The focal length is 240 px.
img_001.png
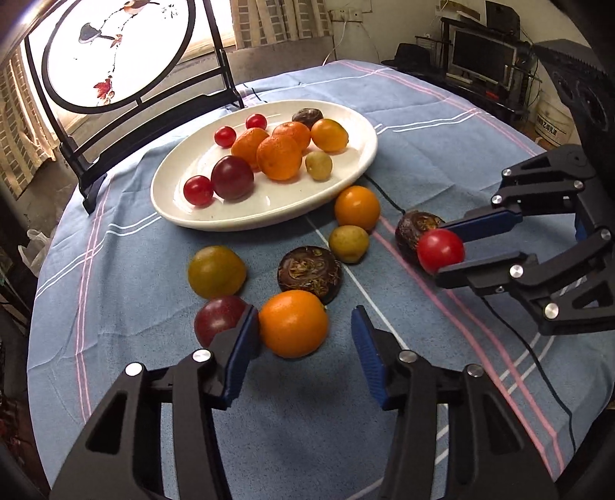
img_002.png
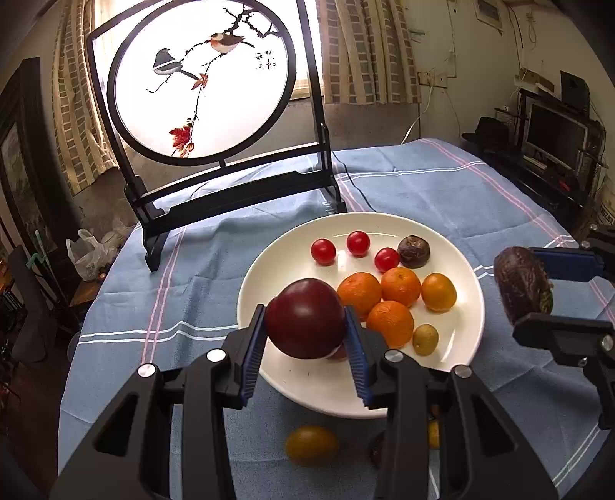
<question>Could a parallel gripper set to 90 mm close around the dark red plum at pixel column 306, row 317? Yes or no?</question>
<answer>Yes</answer>
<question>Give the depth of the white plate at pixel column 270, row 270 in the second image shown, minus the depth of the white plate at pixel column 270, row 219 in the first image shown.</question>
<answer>115 mm</answer>
